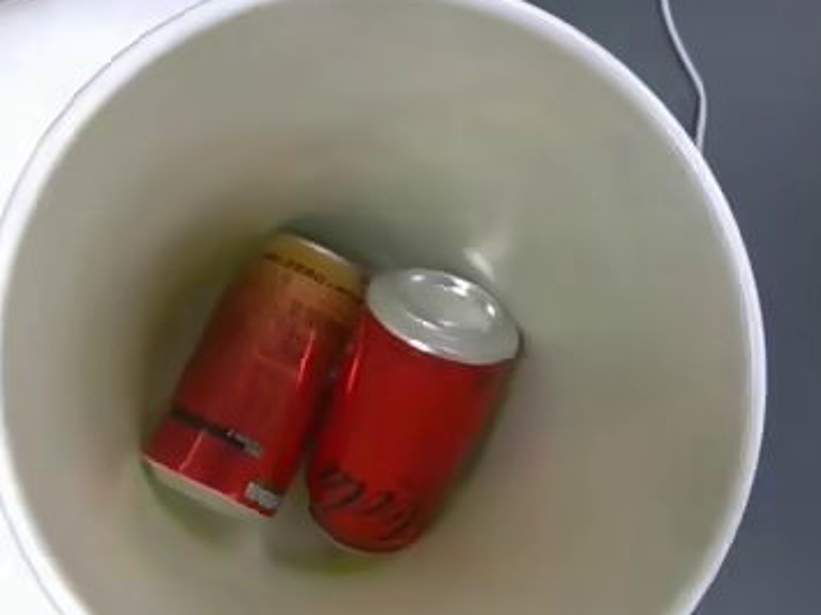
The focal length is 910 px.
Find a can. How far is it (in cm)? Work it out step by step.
Pixel: (264, 368)
Edges: (201, 498), (326, 248)
Span in pixels = √((326 - 201)² + (498 - 248)²) = 280 px
True span ≈ 11.3 cm
Distance = focal length × true span / span in pixels = 910 × 11.3 / 280 = 36.7 cm
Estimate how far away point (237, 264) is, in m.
0.395
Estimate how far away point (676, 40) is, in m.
0.604
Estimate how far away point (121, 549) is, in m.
0.276
